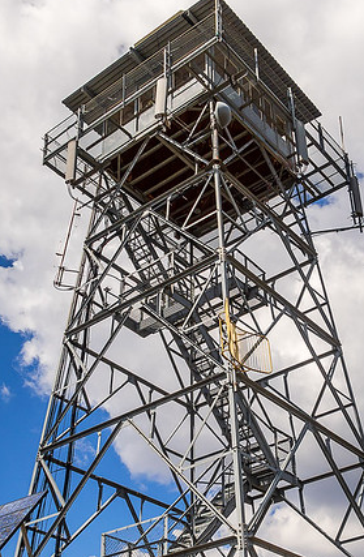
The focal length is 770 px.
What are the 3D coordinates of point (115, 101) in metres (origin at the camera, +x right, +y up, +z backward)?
(-1.82, 4.87, -22.20)

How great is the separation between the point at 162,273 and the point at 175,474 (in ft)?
21.0

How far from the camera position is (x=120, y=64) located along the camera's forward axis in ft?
72.5

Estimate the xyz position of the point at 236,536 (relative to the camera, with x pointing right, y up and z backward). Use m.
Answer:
(0.96, -4.53, -13.17)

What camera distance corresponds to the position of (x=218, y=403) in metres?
19.7

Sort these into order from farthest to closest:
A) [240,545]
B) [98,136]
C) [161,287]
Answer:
[98,136] > [161,287] > [240,545]

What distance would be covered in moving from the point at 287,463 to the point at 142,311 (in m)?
6.44

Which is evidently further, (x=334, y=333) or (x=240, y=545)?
(x=334, y=333)

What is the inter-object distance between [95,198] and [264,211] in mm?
4606

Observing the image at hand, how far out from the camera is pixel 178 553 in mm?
14316

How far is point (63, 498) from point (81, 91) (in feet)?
37.5

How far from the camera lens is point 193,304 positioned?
18.5 meters

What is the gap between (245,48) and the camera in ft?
71.0

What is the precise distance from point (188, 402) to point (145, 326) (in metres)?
2.45

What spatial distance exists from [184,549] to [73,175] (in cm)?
1064

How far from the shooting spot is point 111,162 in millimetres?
21558

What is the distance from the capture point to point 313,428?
685 inches

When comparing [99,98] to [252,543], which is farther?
[99,98]

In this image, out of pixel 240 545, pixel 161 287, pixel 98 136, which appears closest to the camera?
pixel 240 545

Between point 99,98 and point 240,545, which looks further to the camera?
point 99,98

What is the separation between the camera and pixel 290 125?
2218 centimetres

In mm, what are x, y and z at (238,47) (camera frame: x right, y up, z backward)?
(1515, 6108, -21383)

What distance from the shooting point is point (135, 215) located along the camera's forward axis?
20969 mm
